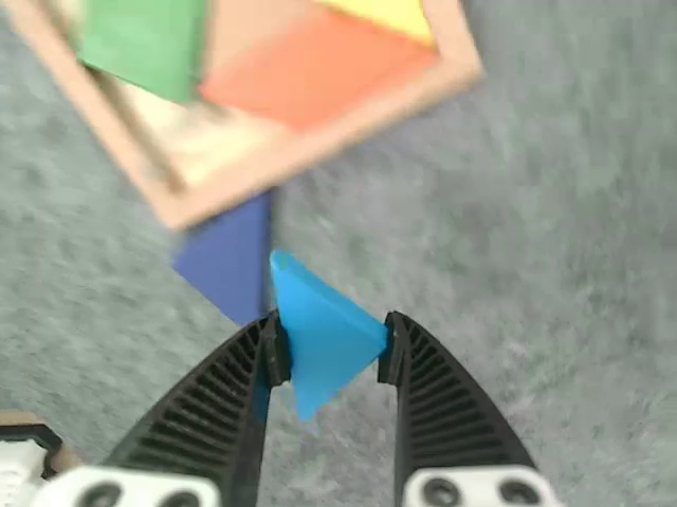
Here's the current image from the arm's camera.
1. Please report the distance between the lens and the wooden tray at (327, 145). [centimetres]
about 16.2 centimetres
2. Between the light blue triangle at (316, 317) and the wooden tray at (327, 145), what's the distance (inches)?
about 2.7 inches
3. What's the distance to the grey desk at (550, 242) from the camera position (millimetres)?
about 187 millimetres
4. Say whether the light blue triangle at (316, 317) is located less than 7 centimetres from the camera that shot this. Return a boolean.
false
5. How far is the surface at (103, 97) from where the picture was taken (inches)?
about 6.2 inches
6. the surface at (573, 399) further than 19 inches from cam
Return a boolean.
false
